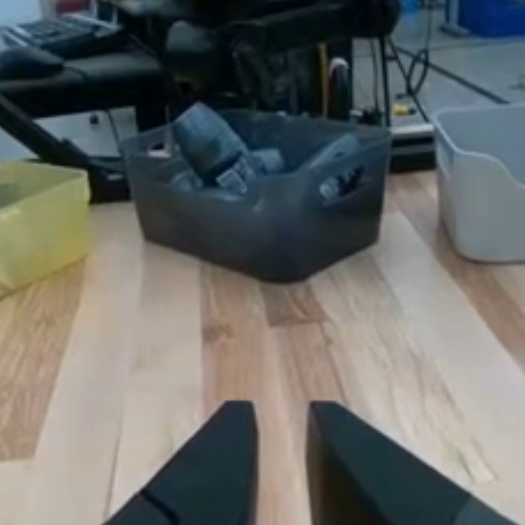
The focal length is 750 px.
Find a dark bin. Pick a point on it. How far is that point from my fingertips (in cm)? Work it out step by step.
Where the fingertips would meet: pixel (282, 432), depth ~ 10.9 cm
Dark bin: pixel (256, 210), depth ~ 51.2 cm
Ahead = object depth - fingertip depth = 51.2 - 10.9 = 40.3 cm
Right of the fingertips ~ 2.1 cm
Down from the fingertips ~ -8.3 cm
Total distance = sqrt(ahead**2 + right**2 + down**2) = sqrt(40.3**2 + 2.1**2 + (-8.3)**2) = 41.2 cm
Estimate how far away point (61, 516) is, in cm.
34.1
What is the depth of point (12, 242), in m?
0.554
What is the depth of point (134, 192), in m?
0.620
